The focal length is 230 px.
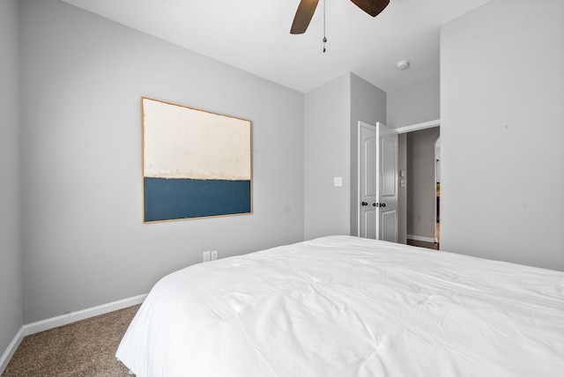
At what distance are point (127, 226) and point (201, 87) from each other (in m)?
1.58

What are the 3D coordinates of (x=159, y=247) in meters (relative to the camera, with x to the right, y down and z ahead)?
(-1.17, 0.57, 2.22)

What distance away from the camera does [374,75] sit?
120 inches

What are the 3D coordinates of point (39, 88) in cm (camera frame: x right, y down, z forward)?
(-179, -74, 171)

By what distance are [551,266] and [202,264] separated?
2.35m

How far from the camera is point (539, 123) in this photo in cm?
167

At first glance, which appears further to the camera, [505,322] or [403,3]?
[403,3]

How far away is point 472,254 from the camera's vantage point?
1.94 metres

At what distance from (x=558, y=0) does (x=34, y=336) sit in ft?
14.3

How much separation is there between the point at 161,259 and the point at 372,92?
3.37 m

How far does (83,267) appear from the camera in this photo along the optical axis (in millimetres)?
1863

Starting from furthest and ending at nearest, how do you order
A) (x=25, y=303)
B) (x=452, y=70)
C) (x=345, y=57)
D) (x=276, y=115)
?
(x=276, y=115) > (x=345, y=57) > (x=452, y=70) > (x=25, y=303)

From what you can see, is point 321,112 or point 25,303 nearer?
point 25,303

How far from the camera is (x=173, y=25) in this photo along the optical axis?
2098 mm

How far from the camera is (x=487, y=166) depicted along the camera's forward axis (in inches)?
74.1

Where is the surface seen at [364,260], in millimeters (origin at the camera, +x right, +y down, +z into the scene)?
(457, 399, 1283)

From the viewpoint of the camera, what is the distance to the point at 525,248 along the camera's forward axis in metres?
1.72

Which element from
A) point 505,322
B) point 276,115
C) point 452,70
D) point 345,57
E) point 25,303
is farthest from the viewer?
point 276,115

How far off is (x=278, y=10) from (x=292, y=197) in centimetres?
216

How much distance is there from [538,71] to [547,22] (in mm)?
341

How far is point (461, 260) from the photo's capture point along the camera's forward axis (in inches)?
50.4

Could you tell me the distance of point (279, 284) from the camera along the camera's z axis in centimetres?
96

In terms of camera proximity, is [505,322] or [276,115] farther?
[276,115]
